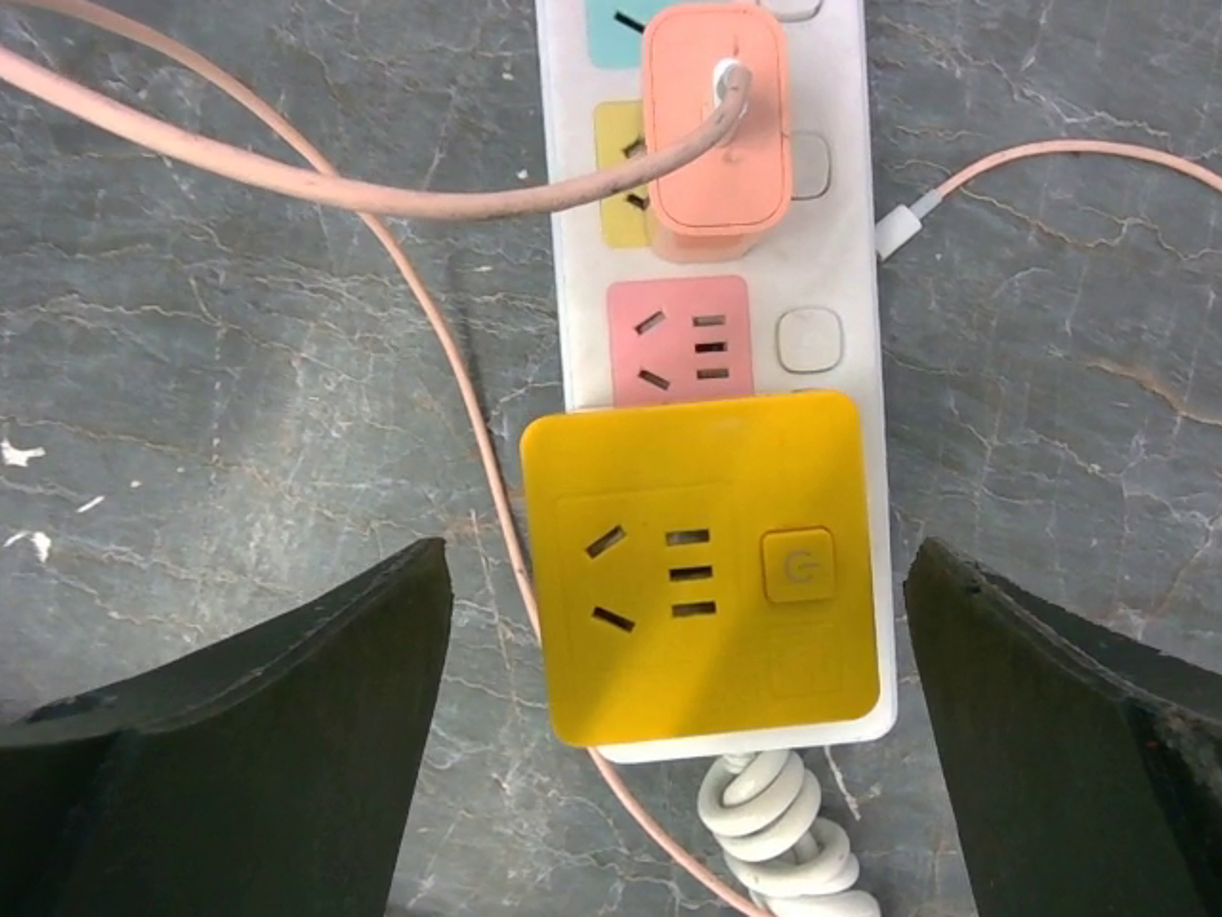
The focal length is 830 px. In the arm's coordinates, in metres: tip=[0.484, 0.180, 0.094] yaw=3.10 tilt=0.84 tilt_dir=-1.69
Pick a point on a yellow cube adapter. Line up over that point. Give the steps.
Yellow cube adapter: pixel (699, 530)
Spot straight below the gripper: (678, 554)
Gap right in the image ≈ 0.003 m
Gap up in the image ≈ 0.005 m
Image right, in the arm's axes = (cos(yaw), sin(yaw)) = (cos(3.10), sin(3.10)) = (-0.999, 0.042)
Image up, in the arm's axes = (-sin(yaw), cos(yaw)) = (-0.042, -0.999)
Move = gap right × image right + gap up × image up = 0.003 × (-0.999, 0.042) + 0.005 × (-0.042, -0.999) = (-0.003, -0.005) m
Target = tip + move = (0.484, 0.180) + (-0.003, -0.005) = (0.481, 0.175) m
Distance to move = √((-0.003)² + (-0.005)²) = 0.006 m
Already lined up (within 0.02 m)? 0.006 < 0.02, so yes
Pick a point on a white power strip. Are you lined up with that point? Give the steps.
White power strip: pixel (806, 272)
Spot straight below the gripper: (678, 554)
Gap right in the image ≈ 0.035 m
Gap up in the image ≈ 0.059 m
Image right, in the arm's axes = (cos(yaw), sin(yaw)) = (cos(3.10), sin(3.10)) = (-0.999, 0.042)
Image up, in the arm's axes = (-sin(yaw), cos(yaw)) = (-0.042, -0.999)
Move = gap right × image right + gap up × image up = 0.035 × (-0.999, 0.042) + 0.059 × (-0.042, -0.999) = (-0.037, -0.057) m
Target = tip + move = (0.484, 0.180) + (-0.037, -0.057) = (0.447, 0.123) m
Distance to move = √((-0.037)² + (-0.057)²) = 0.068 m
Lined up (within 0.02 m)? 0.068 ≥ 0.02, so no
